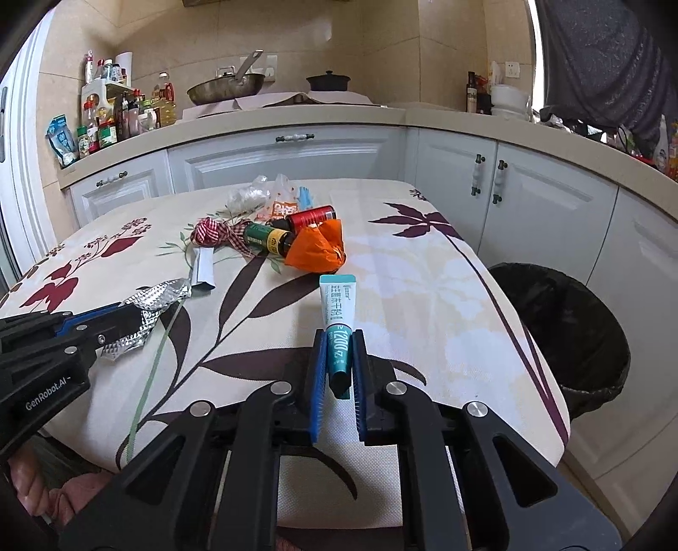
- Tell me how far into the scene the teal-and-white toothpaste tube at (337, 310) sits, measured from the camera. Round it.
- 14 cm
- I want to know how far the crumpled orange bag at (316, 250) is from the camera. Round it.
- 19 cm
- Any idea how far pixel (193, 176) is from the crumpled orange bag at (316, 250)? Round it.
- 69 cm
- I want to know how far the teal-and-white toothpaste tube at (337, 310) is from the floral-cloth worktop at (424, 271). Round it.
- 11 cm
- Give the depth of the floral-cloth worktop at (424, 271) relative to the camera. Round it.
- 21 cm
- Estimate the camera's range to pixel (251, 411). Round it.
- 6 cm
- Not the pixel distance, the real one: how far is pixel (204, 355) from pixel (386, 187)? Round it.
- 41 cm
